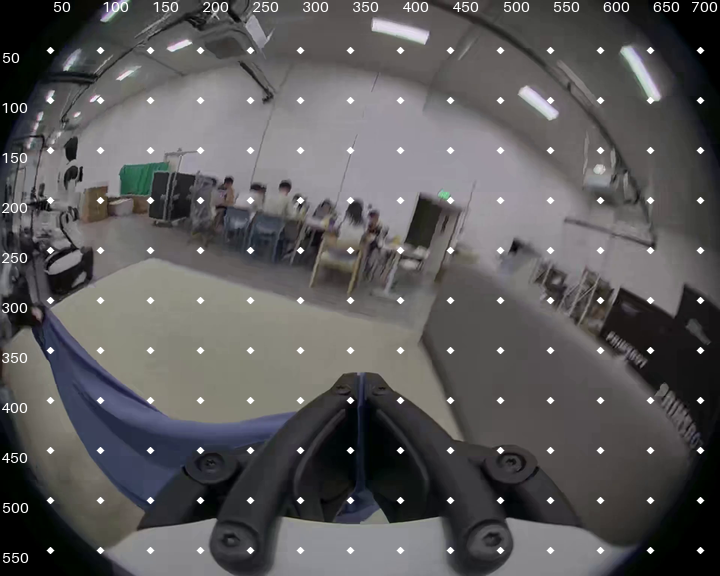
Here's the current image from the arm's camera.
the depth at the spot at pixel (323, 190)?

523 centimeters.

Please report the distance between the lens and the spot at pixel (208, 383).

53 centimeters.

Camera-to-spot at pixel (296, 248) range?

331 centimeters.

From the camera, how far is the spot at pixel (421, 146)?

489 centimeters.

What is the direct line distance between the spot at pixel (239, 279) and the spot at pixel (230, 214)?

120 centimeters.

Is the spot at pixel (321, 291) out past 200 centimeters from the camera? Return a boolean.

True

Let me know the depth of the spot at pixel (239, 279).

244 centimeters.

